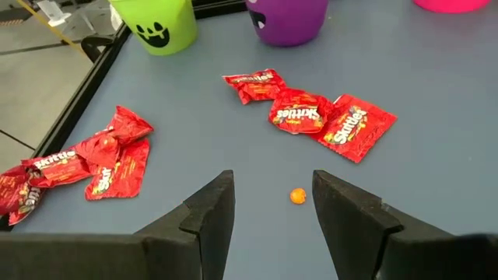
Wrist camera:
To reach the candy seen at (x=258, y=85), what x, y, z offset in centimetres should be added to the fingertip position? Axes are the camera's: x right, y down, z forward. (0.0, -9.7, 23.7)
